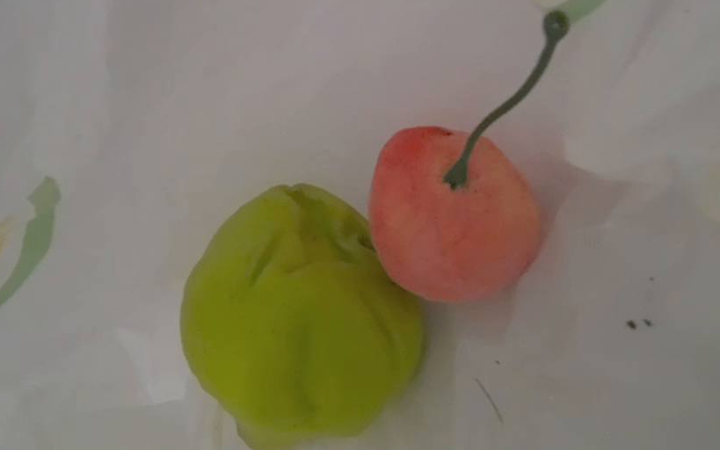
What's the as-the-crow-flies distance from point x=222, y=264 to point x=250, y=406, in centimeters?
3.6 centimeters.
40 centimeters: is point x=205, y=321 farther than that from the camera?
Nope.
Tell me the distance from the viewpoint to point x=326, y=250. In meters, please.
0.165 meters.
